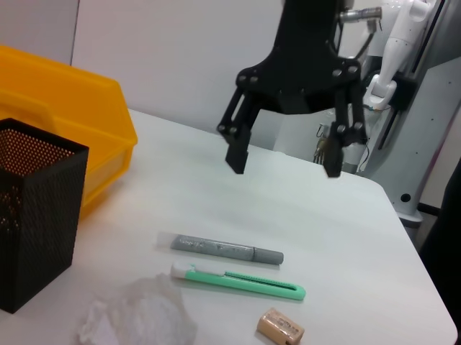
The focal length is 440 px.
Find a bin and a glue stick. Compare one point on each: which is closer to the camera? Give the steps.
Bin: at (65, 115), depth ~ 50.2 cm
Glue stick: at (227, 249), depth ~ 43.8 cm
Compare the depths: 43.8 < 50.2
Answer: glue stick
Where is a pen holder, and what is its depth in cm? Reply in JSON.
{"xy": [36, 215], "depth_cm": 29.4}
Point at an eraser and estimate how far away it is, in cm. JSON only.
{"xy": [280, 326], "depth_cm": 35.1}
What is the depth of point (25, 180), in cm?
26.8
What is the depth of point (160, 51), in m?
0.778
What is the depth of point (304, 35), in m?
0.342
